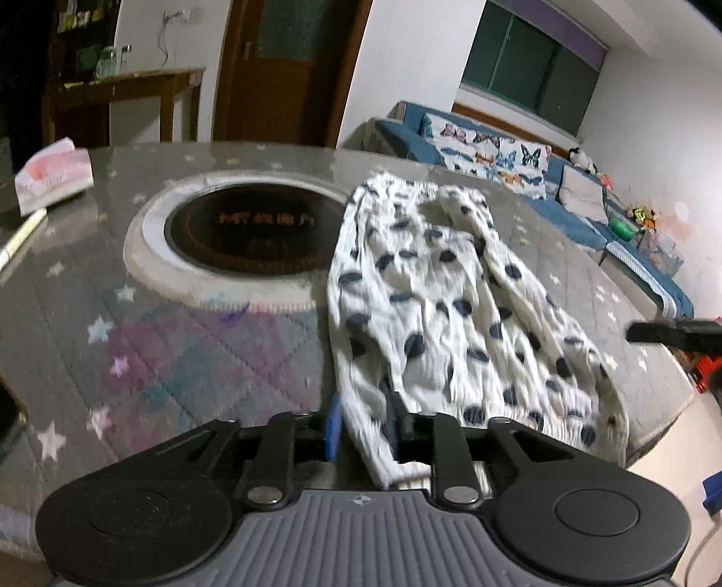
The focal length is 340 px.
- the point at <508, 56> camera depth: 224cm
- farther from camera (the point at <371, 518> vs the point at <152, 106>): the point at <152, 106>
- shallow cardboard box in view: no
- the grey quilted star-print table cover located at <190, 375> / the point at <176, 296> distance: 8cm
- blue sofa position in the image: <580, 225>
